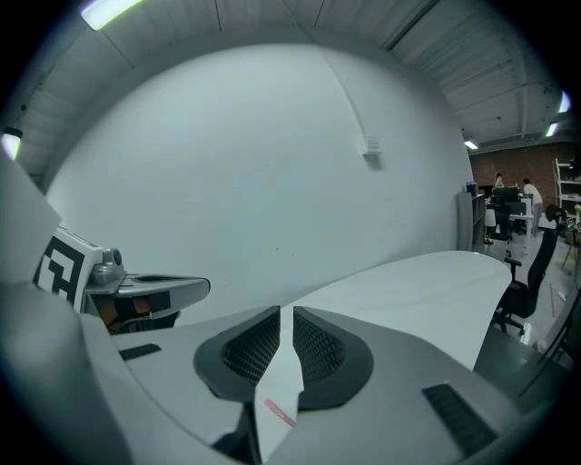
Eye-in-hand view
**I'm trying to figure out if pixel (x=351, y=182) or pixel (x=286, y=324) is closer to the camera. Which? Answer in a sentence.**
Out of pixel (x=351, y=182) and pixel (x=286, y=324), closest to the camera is pixel (x=286, y=324).

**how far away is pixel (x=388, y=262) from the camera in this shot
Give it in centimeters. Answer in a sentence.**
The scene depth at pixel (x=388, y=262) is 63.6 centimeters.

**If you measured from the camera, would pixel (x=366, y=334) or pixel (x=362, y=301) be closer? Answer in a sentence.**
Between pixel (x=362, y=301) and pixel (x=366, y=334), the nearer to the camera turns out to be pixel (x=366, y=334).

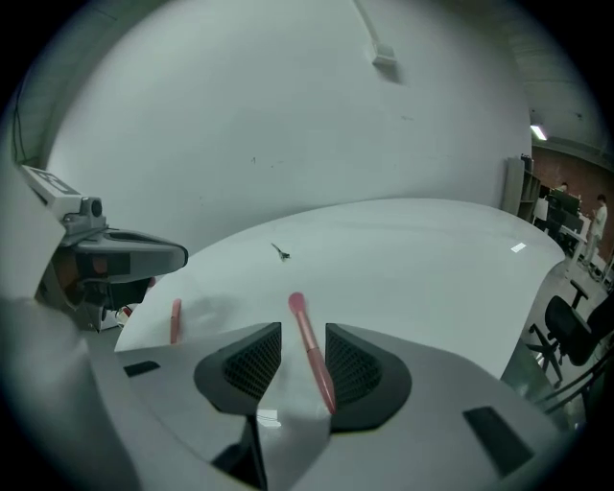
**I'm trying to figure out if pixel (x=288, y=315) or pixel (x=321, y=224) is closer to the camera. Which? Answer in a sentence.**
Out of pixel (x=288, y=315) and pixel (x=321, y=224), closest to the camera is pixel (x=288, y=315).

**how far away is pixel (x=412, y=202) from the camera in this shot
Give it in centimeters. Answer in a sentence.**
The scene depth at pixel (x=412, y=202) is 43.5 centimeters.

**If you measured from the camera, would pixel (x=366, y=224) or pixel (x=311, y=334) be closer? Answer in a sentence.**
Between pixel (x=311, y=334) and pixel (x=366, y=224), the nearer to the camera turns out to be pixel (x=311, y=334).

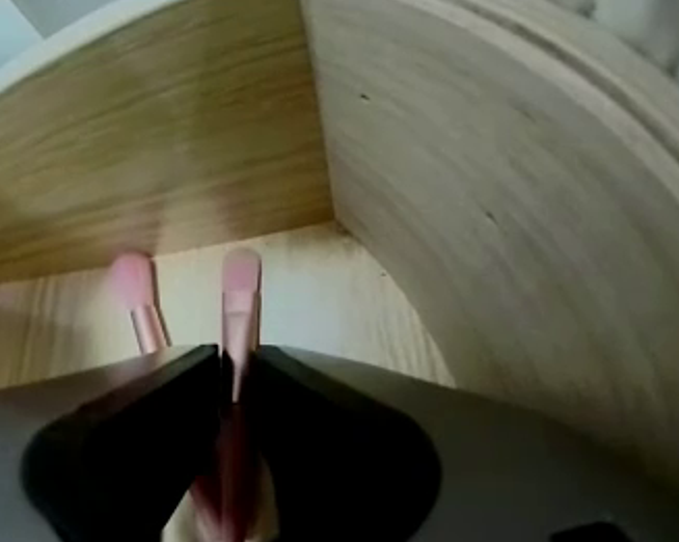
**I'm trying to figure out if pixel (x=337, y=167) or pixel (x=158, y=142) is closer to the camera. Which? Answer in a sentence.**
Out of pixel (x=337, y=167) and pixel (x=158, y=142), closest to the camera is pixel (x=158, y=142).

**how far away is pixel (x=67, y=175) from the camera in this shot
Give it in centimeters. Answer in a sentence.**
The scene depth at pixel (x=67, y=175) is 6.1 centimeters.

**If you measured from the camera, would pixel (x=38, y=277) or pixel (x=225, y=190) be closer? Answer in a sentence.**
Between pixel (x=225, y=190) and pixel (x=38, y=277), the nearer to the camera turns out to be pixel (x=225, y=190).

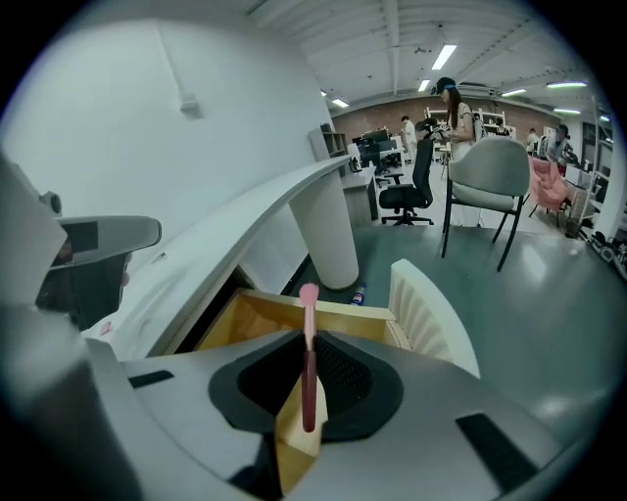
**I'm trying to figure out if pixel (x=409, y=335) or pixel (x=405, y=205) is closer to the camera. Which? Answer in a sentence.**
Out of pixel (x=409, y=335) and pixel (x=405, y=205), closest to the camera is pixel (x=409, y=335).

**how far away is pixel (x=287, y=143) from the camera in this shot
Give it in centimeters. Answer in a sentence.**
The scene depth at pixel (x=287, y=143) is 101.2 centimeters.

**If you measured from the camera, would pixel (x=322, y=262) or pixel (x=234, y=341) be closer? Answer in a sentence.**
Between pixel (x=234, y=341) and pixel (x=322, y=262), the nearer to the camera turns out to be pixel (x=234, y=341).

